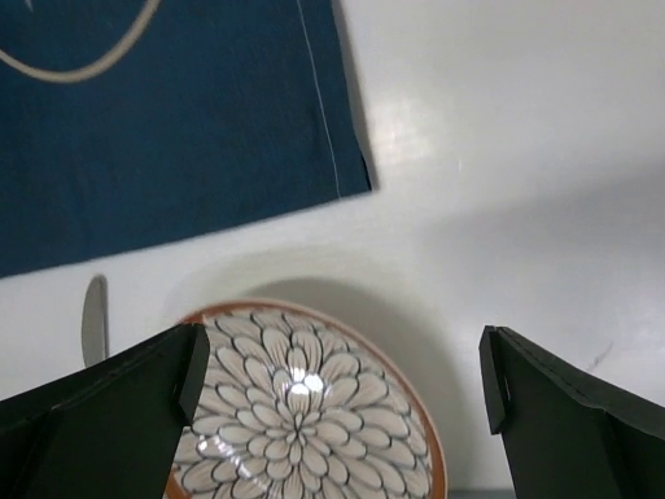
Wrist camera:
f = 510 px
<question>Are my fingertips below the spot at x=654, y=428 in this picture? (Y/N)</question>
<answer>N.</answer>
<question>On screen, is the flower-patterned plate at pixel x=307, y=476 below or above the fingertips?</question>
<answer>The flower-patterned plate at pixel x=307, y=476 appears below the fingertips in the frame.</answer>
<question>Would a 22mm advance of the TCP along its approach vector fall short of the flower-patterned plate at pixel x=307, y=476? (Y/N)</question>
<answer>Y.</answer>
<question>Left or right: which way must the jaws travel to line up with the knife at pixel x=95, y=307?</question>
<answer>Left, as far as I can tell.</answer>
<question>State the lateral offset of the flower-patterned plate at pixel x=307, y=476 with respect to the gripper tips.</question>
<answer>That's 31mm to the left.</answer>
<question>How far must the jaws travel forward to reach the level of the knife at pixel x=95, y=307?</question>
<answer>Roughly 135mm ahead of the tips.</answer>
